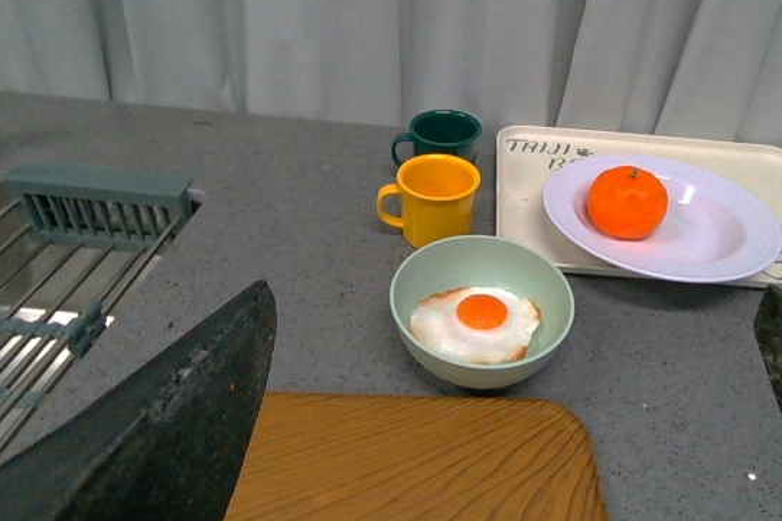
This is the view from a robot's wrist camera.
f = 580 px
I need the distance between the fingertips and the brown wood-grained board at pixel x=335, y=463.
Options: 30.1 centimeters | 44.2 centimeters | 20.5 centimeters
30.1 centimeters
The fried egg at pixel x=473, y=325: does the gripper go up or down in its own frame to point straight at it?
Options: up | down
down
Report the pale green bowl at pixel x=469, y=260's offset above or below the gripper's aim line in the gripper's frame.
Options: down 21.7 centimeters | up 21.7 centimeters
down 21.7 centimeters
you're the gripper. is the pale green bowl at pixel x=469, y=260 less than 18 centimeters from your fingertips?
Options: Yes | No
No
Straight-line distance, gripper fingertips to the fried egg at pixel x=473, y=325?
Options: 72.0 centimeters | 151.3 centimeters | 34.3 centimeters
34.3 centimeters
